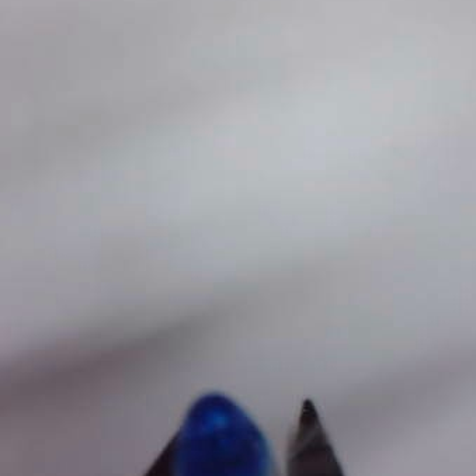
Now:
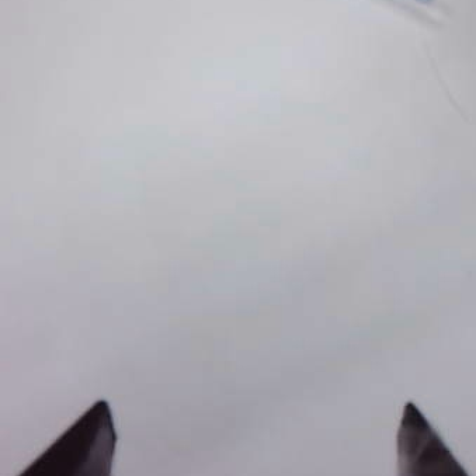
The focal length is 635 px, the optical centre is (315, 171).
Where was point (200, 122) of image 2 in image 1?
[173, 173]
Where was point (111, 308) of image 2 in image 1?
out of view
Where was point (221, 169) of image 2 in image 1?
[207, 281]
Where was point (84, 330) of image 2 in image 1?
out of view
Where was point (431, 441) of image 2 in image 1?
on the gripper
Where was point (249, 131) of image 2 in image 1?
[282, 204]
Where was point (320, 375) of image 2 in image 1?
out of view
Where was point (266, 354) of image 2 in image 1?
out of view
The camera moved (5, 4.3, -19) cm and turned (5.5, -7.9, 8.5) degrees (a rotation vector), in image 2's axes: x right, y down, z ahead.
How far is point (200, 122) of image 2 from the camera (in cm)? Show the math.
In image 1: (173, 173)
Lens distortion: small
Without the rotation = (173, 173) rotated by (-5.5, 7.9, -8.5) degrees = (268, 248)
Disparity in y = 248 − 122 = 126 px
Pixels from centre = 248 − 171 = 77 px
Depth = (focal length × move down − pixels from centre × move ahead) / disparity = (635 × 4.3 − 77 × (-19)) / 126 = (2730.5 − (-1463)) / 126 = 4193.5 / 126 = 33.3 cm
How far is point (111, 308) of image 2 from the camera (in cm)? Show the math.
In image 1: out of view, so can't triangulate
Depth ≈ 33.3 cm
